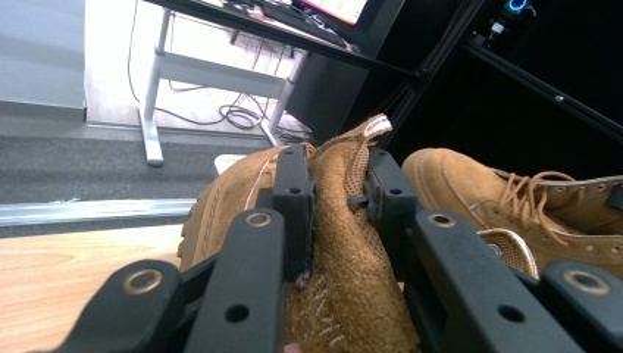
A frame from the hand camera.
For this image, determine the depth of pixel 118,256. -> around 1.4 feet
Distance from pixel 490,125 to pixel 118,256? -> around 4.5 feet
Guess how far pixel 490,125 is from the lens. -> around 4.3 feet
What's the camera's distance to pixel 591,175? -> around 3.5 feet
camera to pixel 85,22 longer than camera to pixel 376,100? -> no
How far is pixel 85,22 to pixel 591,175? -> around 6.3 feet
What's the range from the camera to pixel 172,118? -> around 5.9 feet
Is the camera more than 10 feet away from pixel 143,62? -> no
